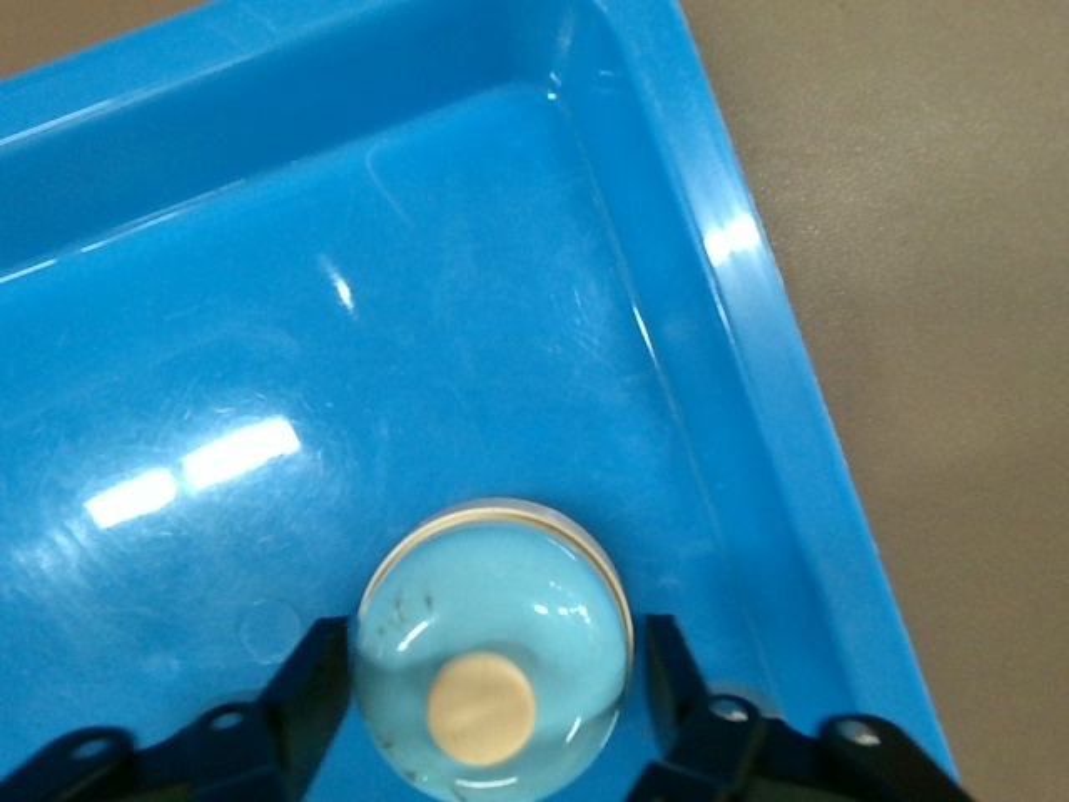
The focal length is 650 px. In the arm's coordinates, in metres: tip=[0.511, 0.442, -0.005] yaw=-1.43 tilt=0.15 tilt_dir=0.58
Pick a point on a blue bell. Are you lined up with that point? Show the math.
Blue bell: pixel (491, 645)
Where the gripper would land: (495, 638)
Gap right in the picture ~ 0.005 m
Gap up in the picture ~ 0.016 m
Picture right, in the arm's axes = (cos(yaw), sin(yaw)) = (cos(-1.43), sin(-1.43)) = (0.140, -0.990)
Picture up, in the arm's axes = (-sin(yaw), cos(yaw)) = (0.990, 0.140)
Move = gap right * picture right + gap up * picture up = 0.005 * (0.140, -0.990) + 0.016 * (0.990, 0.140) = (0.017, -0.003) m
Target = tip + move = (0.511, 0.442) + (0.017, -0.003) = (0.528, 0.439) m
Length of the move = sqrt(0.017**2 + (-0.003)**2) = 0.017 m
Lined up (within 0.02 m)? 0.017 < 0.02, so yes
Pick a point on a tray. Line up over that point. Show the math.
Tray: pixel (199, 401)
Where the gripper would land: (495, 638)
Gap right in the picture ~ -0.074 m
Gap up in the picture ~ 0.061 m
Picture right, in the arm's axes = (cos(yaw), sin(yaw)) = (cos(-1.43), sin(-1.43)) = (0.140, -0.990)
Picture up, in the arm's axes = (-sin(yaw), cos(yaw)) = (0.990, 0.140)
Move = gap right * picture right + gap up * picture up = -0.074 * (0.140, -0.990) + 0.061 * (0.990, 0.140) = (0.050, 0.082) m
Target = tip + move = (0.511, 0.442) + (0.050, 0.082) = (0.561, 0.524) m
Length of the move = sqrt(0.050**2 + 0.082**2) = 0.096 m
Lined up to begin with (within 0.02 m)? 0.096 >= 0.02, so no
